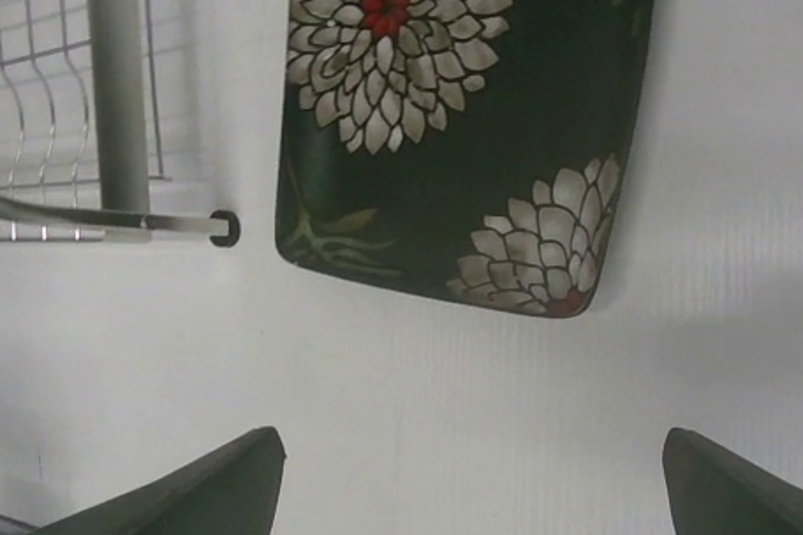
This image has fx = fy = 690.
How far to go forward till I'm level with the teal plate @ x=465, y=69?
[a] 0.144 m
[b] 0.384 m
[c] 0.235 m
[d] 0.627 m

c

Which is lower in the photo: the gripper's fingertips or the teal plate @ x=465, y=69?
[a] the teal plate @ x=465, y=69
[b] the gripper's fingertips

b

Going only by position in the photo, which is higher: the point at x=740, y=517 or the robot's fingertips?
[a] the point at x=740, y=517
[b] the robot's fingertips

b

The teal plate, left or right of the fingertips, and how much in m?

0.003 m to the left

